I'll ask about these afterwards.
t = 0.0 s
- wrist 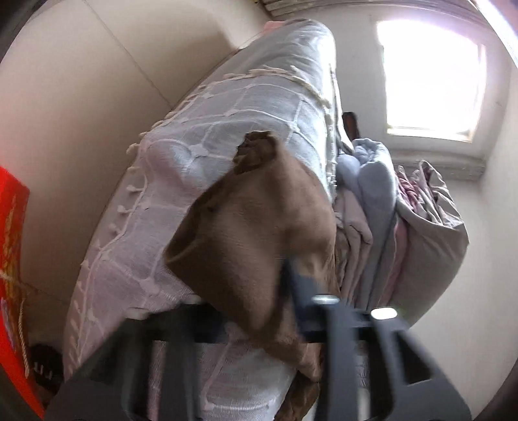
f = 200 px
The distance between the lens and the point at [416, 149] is 1.87 m.
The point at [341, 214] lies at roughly 0.45 m from the camera.
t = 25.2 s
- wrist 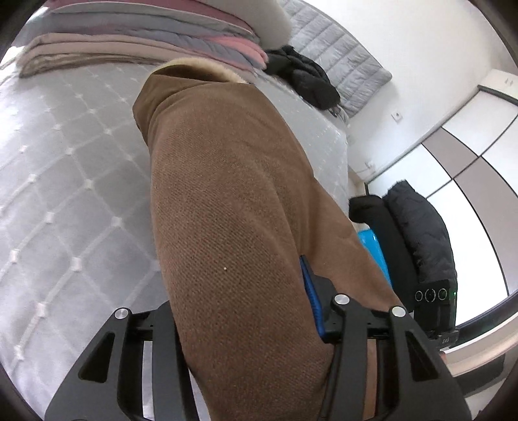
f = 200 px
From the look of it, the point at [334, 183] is 0.60 m from the camera.
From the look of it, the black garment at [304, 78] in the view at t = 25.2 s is 0.94 m from the camera.
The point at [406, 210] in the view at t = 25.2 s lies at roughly 0.41 m from the camera.
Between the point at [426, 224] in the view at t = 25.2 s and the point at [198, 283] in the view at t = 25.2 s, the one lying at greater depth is the point at [426, 224] in the view at t = 25.2 s.
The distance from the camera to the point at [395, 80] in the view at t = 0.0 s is 1.41 m.
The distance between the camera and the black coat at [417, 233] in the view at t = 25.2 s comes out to 0.37 m.
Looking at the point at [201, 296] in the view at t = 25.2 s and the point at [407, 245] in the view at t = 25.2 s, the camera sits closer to the point at [201, 296] in the view at t = 25.2 s.
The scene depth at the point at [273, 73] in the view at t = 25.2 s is 0.93 m.
